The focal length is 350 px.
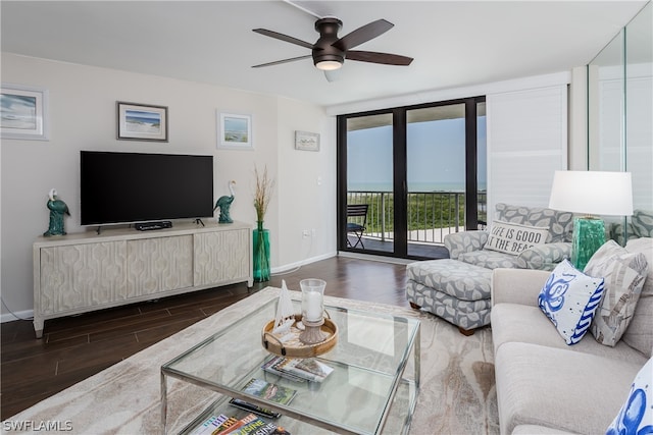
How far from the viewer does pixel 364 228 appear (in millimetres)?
5680

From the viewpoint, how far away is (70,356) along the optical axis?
7.66 ft

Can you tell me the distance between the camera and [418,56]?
3162 mm

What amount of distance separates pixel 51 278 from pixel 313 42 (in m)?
2.81

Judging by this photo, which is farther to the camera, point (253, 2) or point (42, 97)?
point (42, 97)

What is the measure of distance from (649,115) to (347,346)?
2.49m

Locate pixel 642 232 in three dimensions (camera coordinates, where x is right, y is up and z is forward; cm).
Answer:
(217, -11, 239)

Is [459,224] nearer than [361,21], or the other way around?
[361,21]

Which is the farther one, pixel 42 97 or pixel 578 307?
pixel 42 97

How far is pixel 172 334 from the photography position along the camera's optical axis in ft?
8.70

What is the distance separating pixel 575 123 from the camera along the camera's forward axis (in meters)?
3.60

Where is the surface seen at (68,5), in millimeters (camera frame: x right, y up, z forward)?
(-1662, 1369, 2248)

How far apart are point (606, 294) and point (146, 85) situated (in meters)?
4.10

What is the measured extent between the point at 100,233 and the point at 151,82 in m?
1.65

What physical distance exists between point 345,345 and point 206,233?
227cm

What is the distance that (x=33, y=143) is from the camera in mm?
3066

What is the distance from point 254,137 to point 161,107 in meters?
1.11

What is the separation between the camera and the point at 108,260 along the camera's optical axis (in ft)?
9.79

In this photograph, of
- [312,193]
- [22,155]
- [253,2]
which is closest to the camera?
[253,2]

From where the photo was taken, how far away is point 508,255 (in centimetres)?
315

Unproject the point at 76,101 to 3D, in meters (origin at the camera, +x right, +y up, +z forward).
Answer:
(-2.33, 1.08, 3.25)

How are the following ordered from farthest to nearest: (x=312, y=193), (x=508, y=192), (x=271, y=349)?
(x=312, y=193) > (x=508, y=192) > (x=271, y=349)

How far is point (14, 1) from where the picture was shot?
2.19 meters
